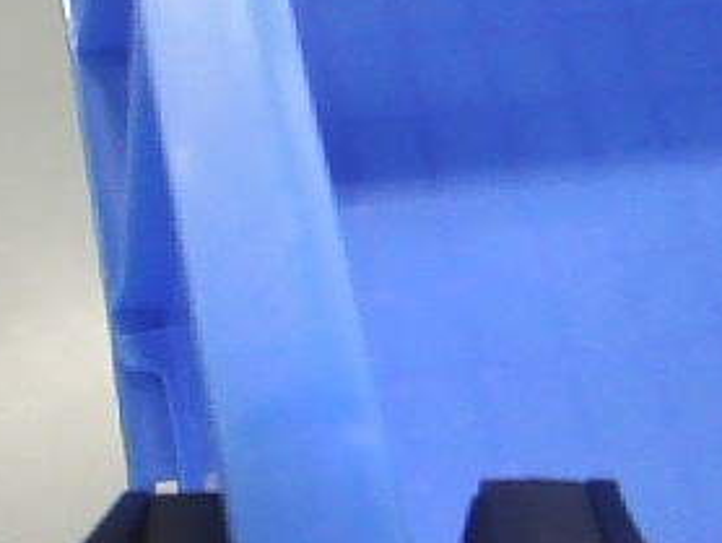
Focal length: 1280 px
Judging by eye, the point at (684, 190) is 31 cm from the camera.
The point at (437, 445) is at a depth of 32 cm.
The straight-line distance between the point at (702, 201) and the point at (245, 442) is 23 cm.
From the viewpoint of this photo, the point at (245, 442) is 11 cm away.
The estimated depth of the point at (505, 123) from the camera is 31 cm.
The camera sees the point at (351, 313) at a depth of 10 cm.
As the crow flies, the point at (201, 48) to the point at (684, 190) is 23 cm.
The camera sees the point at (201, 48) at a depth of 10 cm.
